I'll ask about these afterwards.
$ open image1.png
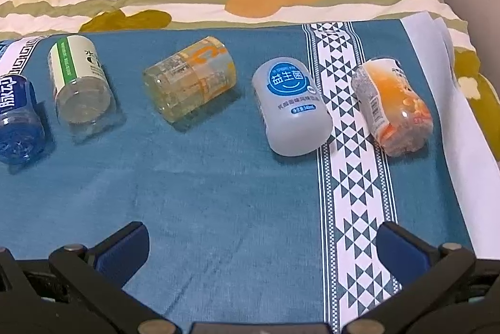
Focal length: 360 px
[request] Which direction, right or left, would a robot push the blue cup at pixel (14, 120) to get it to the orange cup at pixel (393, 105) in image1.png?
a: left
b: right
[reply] b
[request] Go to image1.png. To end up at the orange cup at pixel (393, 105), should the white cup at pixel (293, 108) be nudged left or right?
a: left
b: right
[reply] b
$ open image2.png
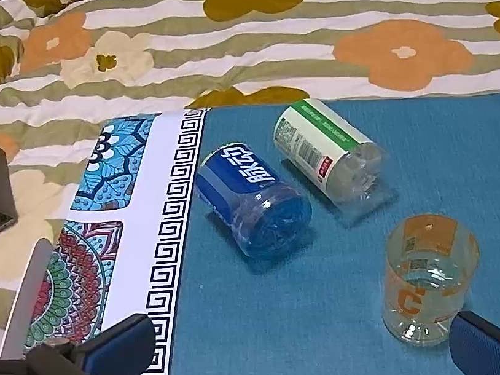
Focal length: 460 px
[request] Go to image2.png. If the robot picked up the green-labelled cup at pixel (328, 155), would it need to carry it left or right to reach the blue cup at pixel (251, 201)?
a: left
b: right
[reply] a
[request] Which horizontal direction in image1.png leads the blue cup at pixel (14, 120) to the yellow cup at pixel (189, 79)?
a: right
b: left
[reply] a
